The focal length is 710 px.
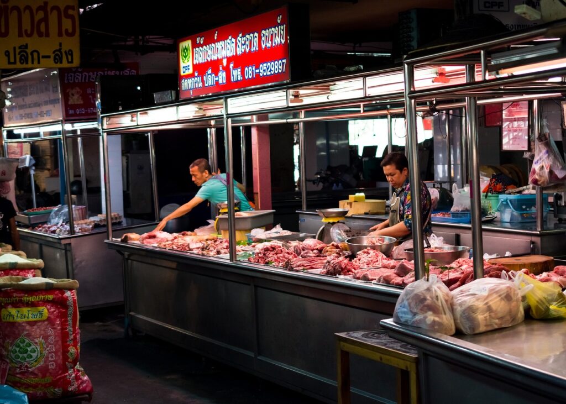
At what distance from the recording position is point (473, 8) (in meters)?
6.91

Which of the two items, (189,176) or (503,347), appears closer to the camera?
(503,347)

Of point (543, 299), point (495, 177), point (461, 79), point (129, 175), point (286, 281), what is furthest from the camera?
point (129, 175)

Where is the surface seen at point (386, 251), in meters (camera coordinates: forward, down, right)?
(5.76, 0.40, 0.84)

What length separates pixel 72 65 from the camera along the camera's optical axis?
736 cm

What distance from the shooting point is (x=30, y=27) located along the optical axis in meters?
7.31

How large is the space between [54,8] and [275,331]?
413 cm

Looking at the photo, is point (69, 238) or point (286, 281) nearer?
point (286, 281)

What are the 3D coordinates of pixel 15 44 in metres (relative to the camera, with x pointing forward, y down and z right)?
(7.30, -1.62, -2.76)

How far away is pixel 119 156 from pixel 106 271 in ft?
17.4

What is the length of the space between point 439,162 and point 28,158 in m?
6.94

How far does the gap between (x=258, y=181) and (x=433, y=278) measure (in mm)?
7165

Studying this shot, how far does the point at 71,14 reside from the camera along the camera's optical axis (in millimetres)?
7406

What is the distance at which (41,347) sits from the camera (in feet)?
16.1

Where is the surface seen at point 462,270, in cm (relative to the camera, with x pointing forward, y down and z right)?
(462, 45, 117)

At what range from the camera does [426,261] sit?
4957 millimetres

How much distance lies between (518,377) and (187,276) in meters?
4.49

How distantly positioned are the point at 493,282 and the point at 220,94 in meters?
3.32

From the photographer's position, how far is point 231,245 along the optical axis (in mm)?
6191

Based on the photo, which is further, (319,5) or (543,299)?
(319,5)

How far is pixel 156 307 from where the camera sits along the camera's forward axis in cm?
758

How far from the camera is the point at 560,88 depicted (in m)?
3.80

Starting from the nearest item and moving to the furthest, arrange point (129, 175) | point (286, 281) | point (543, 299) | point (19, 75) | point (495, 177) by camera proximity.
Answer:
point (543, 299)
point (286, 281)
point (495, 177)
point (19, 75)
point (129, 175)
